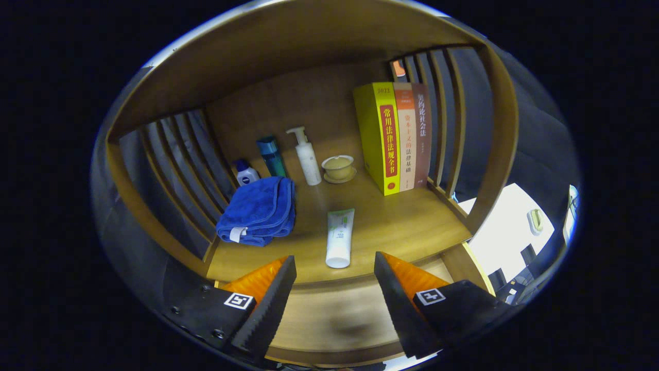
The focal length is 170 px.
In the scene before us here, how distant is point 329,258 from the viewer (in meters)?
0.24

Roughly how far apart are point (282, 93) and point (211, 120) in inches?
8.93

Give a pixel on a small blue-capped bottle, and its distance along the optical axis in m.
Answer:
(246, 173), 0.430 m

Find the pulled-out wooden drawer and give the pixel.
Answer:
(329, 319)

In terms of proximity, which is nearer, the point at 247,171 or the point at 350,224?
the point at 350,224

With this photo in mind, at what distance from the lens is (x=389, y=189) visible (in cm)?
37.5

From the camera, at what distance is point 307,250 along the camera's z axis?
11.57 inches

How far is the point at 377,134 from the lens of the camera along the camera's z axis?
307 mm

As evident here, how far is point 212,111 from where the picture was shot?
12.95 inches

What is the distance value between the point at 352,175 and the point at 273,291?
1.285 feet

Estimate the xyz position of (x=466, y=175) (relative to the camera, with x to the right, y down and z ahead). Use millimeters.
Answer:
(938, -132, 914)

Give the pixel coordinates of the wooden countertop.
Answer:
[401,226]

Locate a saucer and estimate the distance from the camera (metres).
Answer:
(341, 179), 0.443 metres

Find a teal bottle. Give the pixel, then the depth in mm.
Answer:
[272, 156], 408 mm

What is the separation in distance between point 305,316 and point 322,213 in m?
0.28

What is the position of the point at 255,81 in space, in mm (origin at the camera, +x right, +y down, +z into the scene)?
(-203, -330, 307)

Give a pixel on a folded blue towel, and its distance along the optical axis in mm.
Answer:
[259,210], 317 mm

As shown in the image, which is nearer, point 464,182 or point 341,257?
point 341,257

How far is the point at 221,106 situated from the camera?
330mm

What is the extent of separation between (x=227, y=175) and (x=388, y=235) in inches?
18.69

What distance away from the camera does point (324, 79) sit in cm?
33.4

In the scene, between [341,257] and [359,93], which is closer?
[341,257]

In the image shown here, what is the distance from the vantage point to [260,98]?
343 mm
